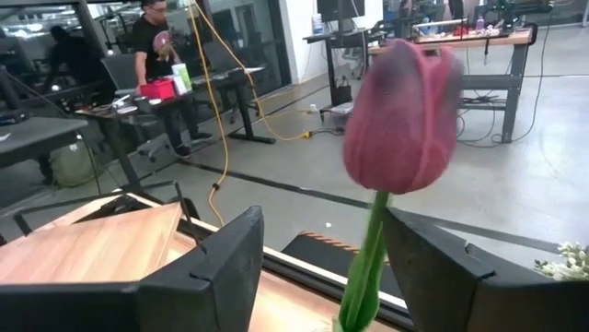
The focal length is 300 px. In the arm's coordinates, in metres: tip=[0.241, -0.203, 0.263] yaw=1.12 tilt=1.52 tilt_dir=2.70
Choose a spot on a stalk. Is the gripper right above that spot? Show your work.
Stalk: at (363, 267)
Spot straight below the gripper: (343, 297)
Offset right in the image ≈ 0.010 m
Offset up in the image ≈ -0.002 m
Image right, in the arm's axes = (cos(yaw), sin(yaw)) = (cos(1.12), sin(1.12)) = (0.436, 0.900)
Image up, in the arm's axes = (-sin(yaw), cos(yaw)) = (-0.900, 0.436)
Move = offset right × image right + offset up × image up = 0.010 × (0.436, 0.900) + (-0.002) × (-0.900, 0.436) = (0.006, 0.008) m
Goal = tip + move = (0.241, -0.203) + (0.006, 0.008) = (0.247, -0.195) m
Length of the move = √(0.006² + 0.008²) = 0.010 m
Lined up (within 0.02 m)? 0.010 < 0.02, so yes
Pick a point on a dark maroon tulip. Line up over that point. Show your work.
Dark maroon tulip: at (400, 115)
Spot straight below the gripper: (343, 297)
Offset right in the image ≈ 0.029 m
Offset up in the image ≈ 0.006 m
Image right, in the arm's axes = (cos(yaw), sin(yaw)) = (cos(1.12), sin(1.12)) = (0.436, 0.900)
Image up, in the arm's axes = (-sin(yaw), cos(yaw)) = (-0.900, 0.436)
Move = offset right × image right + offset up × image up = 0.029 × (0.436, 0.900) + 0.006 × (-0.900, 0.436) = (0.007, 0.029) m
Goal = tip + move = (0.241, -0.203) + (0.007, 0.029) = (0.248, -0.174) m
Length of the move = √(0.007² + 0.029²) = 0.030 m
Lined up before moving (within 0.02 m)? 0.030 ≥ 0.02, so no
